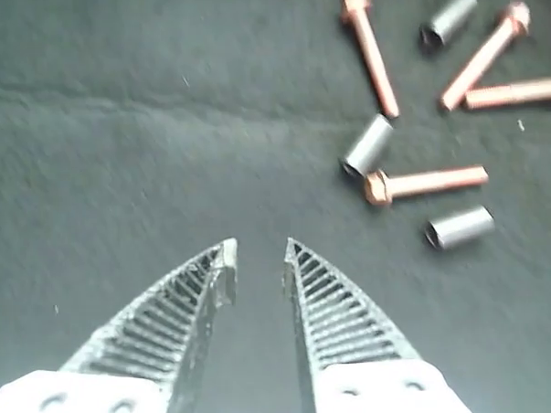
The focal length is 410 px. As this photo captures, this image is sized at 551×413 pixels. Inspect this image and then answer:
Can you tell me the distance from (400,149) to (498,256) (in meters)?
0.096

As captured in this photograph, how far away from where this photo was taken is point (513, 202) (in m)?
0.286

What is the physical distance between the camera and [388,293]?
27.6 cm

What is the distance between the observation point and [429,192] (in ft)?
0.929

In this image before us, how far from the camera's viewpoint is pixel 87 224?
0.266 m

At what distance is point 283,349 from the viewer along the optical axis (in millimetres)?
269

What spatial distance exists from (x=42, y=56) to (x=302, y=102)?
6.95 inches

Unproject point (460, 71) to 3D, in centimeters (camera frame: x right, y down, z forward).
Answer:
(12.9, -9.4, 29.0)

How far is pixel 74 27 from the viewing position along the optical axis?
0.902ft

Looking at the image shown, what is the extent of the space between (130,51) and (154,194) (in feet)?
0.322

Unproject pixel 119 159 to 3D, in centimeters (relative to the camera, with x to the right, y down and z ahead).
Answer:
(-10.2, -3.1, 27.0)

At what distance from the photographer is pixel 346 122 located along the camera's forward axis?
283mm

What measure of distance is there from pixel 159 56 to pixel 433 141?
195 mm

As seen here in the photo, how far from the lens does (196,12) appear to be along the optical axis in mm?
282

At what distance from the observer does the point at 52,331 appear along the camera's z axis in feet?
0.855

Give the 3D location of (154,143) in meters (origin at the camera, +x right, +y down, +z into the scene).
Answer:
(-0.080, -0.041, 0.273)

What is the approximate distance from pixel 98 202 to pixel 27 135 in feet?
0.209

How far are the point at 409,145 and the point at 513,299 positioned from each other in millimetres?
123
